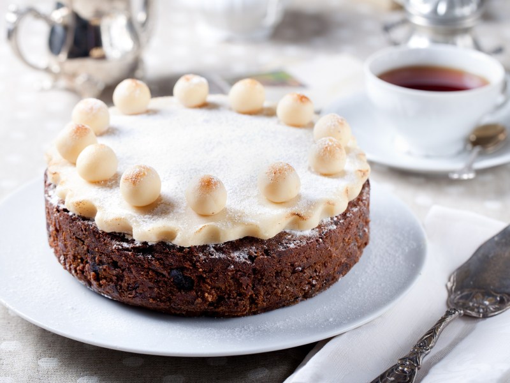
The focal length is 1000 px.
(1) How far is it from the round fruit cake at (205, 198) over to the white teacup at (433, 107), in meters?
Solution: 0.256 m
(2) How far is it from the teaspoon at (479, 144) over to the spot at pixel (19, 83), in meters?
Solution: 0.432 m
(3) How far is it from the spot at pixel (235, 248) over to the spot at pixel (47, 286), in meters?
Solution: 0.119 m
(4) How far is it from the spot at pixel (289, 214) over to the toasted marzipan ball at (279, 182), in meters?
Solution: 0.019 m
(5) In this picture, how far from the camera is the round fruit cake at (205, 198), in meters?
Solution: 0.554 m
